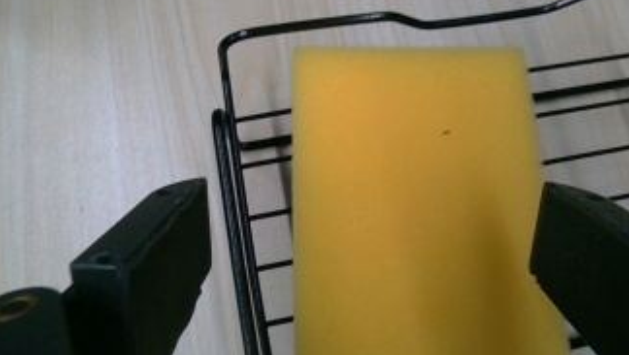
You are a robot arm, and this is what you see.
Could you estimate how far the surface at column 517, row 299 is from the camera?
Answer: about 10.7 cm
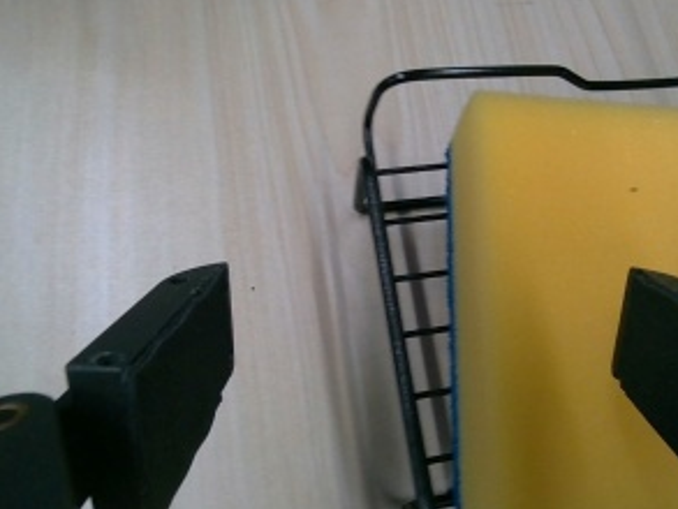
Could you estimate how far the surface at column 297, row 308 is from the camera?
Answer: about 18.2 cm
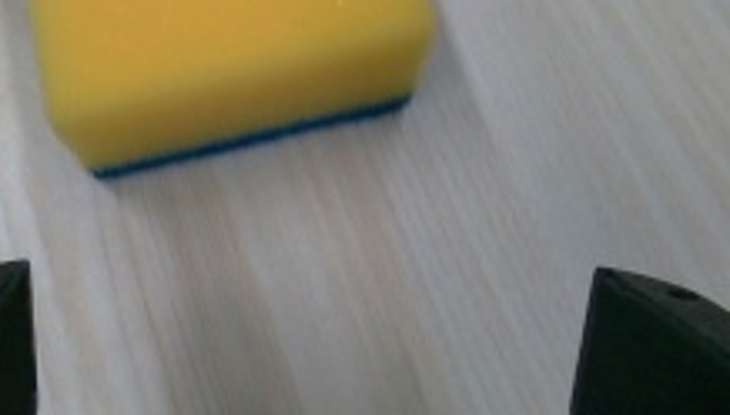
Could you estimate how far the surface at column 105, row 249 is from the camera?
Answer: about 14.7 cm
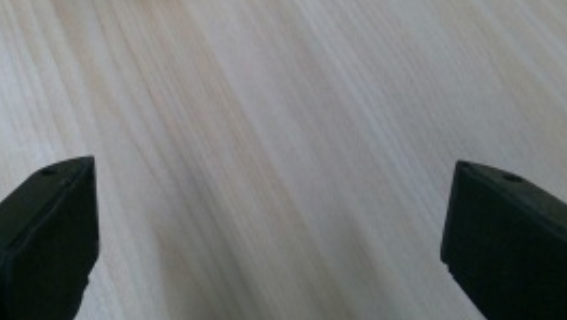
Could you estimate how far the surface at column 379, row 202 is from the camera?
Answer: about 14.0 cm
